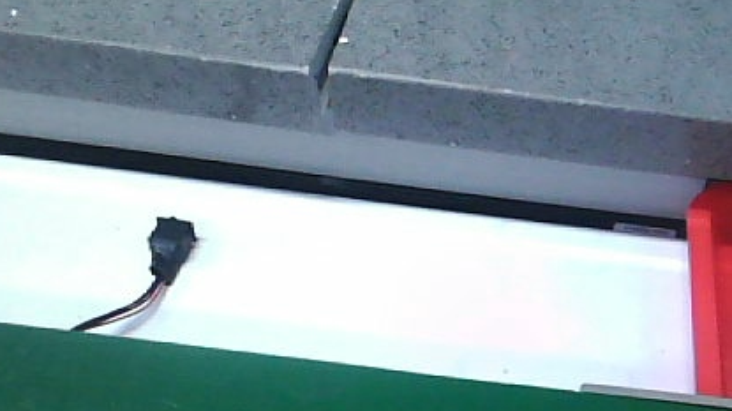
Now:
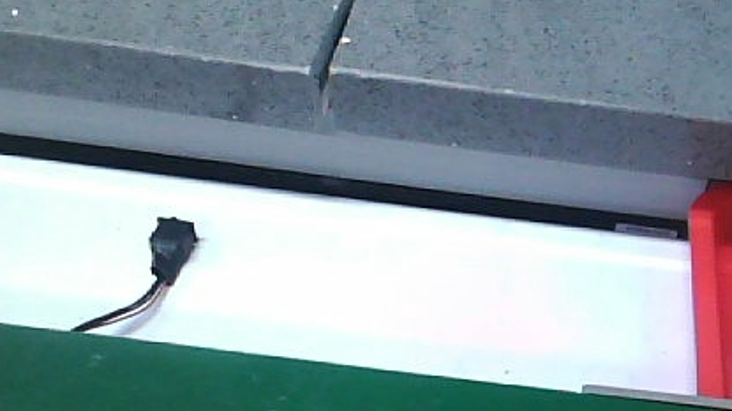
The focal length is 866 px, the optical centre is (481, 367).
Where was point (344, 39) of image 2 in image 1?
[343, 39]
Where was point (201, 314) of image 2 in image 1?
[201, 314]
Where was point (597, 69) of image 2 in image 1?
[595, 69]
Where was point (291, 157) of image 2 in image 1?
[291, 157]
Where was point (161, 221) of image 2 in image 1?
[160, 221]
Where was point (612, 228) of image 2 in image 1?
[611, 227]
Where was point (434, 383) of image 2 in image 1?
[434, 383]
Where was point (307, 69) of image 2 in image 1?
[306, 69]
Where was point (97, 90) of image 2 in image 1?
[97, 90]
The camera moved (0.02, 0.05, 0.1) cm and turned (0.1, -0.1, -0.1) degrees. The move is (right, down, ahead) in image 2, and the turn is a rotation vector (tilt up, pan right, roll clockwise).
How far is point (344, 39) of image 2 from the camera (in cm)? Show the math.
Same point in image 1: (343, 39)
Lens distortion: small
Corrected for the turn = (343, 39) rotated by (-0.1, 0.1, 0.1) degrees = (345, 41)
Disparity in y = 41 - 39 = 2 px, too small to triangulate
Estimated depth ≈ 47.6 cm
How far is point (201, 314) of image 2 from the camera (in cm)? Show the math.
Same point in image 1: (201, 314)
Lens distortion: small
Corrected for the turn = (201, 314) rotated by (-0.1, 0.1, 0.1) degrees = (203, 315)
Disparity in x = 203 - 201 = 2 px, too small to triangulate
Estimated depth ≈ 47.7 cm
